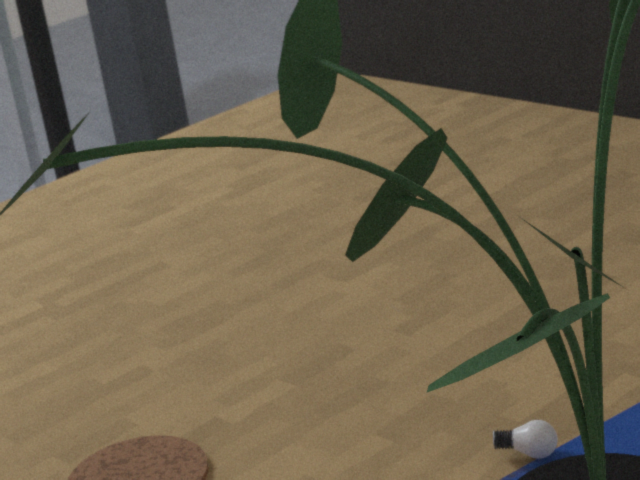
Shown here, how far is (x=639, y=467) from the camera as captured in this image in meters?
0.640

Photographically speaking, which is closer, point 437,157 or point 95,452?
point 437,157

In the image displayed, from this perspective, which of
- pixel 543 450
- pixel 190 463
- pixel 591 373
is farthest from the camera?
pixel 190 463

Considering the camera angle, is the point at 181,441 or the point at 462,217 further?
the point at 181,441

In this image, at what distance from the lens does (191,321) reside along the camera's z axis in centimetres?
104.9

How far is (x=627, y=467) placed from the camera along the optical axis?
2.104 ft

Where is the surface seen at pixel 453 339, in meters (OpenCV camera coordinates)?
(0.093, 0.069, 0.962)

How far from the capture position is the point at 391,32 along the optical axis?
1522 mm

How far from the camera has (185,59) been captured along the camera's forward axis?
15.794 ft

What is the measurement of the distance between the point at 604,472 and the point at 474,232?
0.137 metres

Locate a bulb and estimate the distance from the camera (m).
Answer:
[528,439], 0.800 m

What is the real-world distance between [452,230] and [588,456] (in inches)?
21.57

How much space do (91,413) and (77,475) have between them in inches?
3.32

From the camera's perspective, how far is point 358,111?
1.462 m

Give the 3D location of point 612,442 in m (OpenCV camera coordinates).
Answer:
(0.172, 0.119, 0.815)

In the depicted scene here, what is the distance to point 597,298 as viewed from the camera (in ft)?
1.655

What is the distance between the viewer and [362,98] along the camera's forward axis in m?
1.502

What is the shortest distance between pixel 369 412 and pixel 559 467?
252 millimetres
